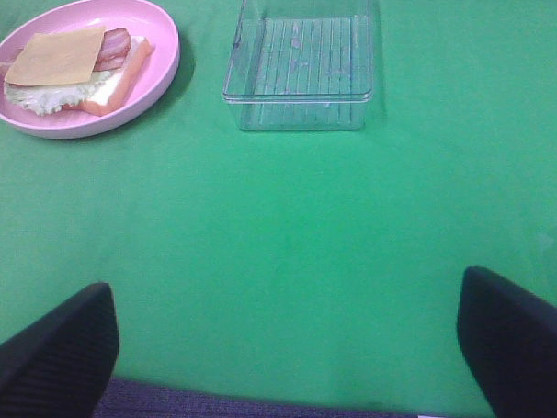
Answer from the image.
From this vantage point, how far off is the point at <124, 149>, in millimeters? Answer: 435 mm.
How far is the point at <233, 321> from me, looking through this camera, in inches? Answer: 13.3 in.
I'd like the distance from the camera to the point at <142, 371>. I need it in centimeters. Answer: 32.7 cm.
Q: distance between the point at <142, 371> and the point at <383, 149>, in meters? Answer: 0.262 m.
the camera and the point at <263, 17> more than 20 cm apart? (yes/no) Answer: Yes.
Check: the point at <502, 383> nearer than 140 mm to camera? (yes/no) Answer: Yes.
